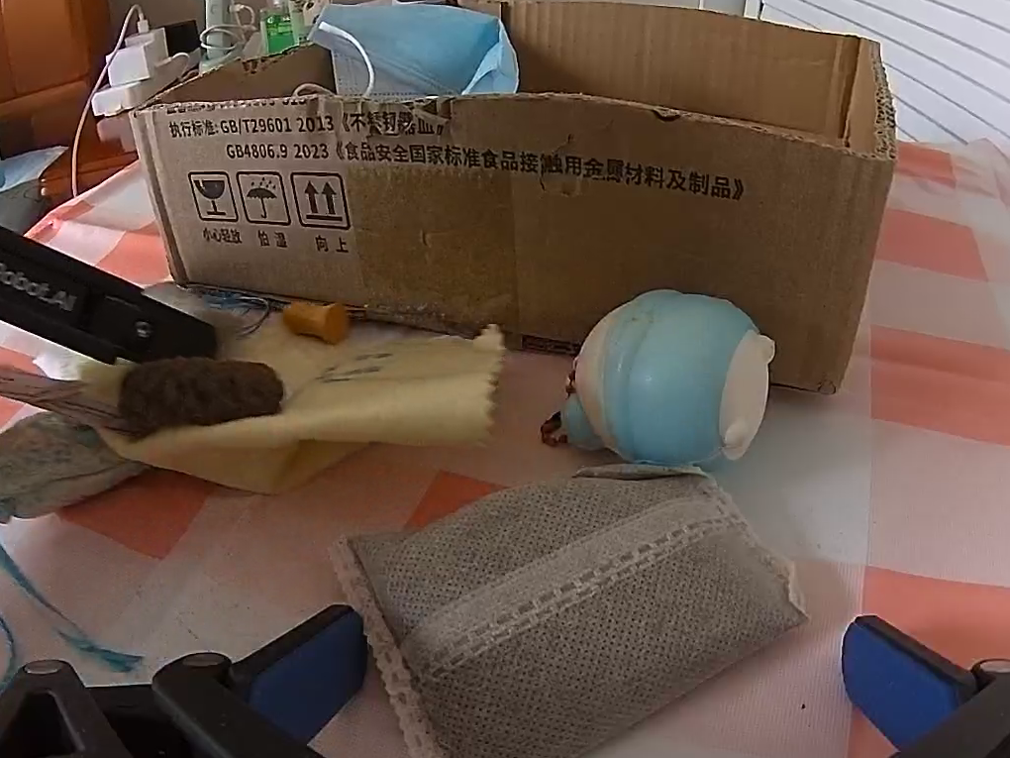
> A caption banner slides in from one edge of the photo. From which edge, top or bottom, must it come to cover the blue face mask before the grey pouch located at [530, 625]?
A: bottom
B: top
B
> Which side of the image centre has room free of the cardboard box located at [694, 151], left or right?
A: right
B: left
B
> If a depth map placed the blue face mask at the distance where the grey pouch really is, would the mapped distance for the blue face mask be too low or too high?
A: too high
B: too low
B
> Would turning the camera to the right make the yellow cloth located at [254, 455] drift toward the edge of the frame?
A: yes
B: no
A
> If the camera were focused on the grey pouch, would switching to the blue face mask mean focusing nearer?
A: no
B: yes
A
